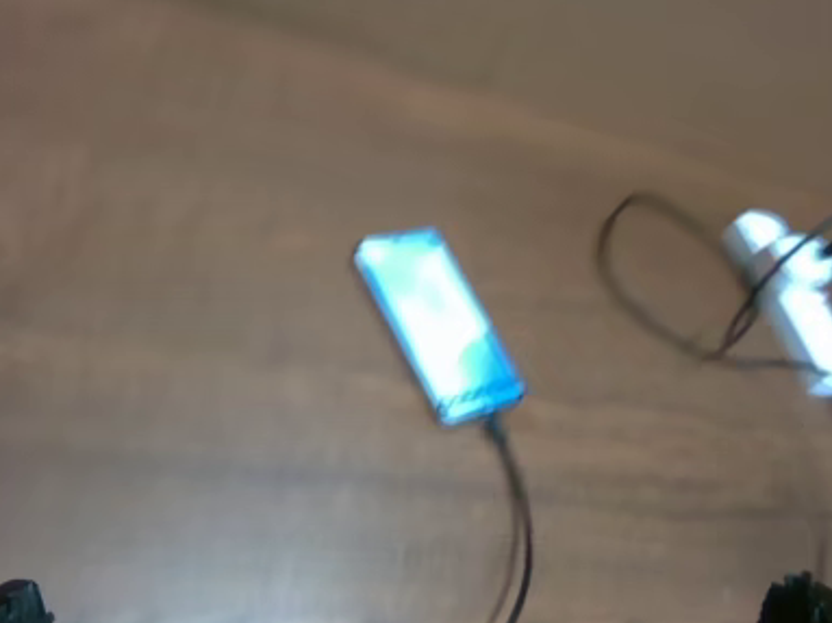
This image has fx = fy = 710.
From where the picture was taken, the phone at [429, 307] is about 52.7 centimeters away.
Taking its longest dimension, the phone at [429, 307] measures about 16.0 centimeters.
